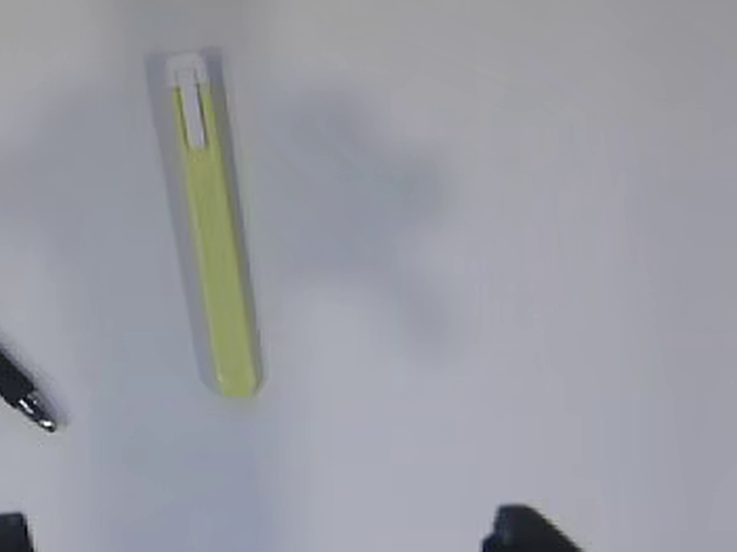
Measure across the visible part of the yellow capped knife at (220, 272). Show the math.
Real span ≈ 12.7 cm
Edges: (187, 55), (240, 396)
Span in the image = √((240 - 187)² + (396 - 55)²) = 345 px
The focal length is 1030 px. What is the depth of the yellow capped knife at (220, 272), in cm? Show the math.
Distance from the camera = focal length · real span / span in the image = 1030 · 12.7 / 345 = 37.9 cm
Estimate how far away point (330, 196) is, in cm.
38.1
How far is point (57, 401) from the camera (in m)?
0.386
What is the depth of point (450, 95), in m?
0.378
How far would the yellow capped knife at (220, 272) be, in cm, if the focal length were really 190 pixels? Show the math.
Distance from the camera = focal length · real span / span in the image = 190 · 12.7 / 345 = 7.0 cm
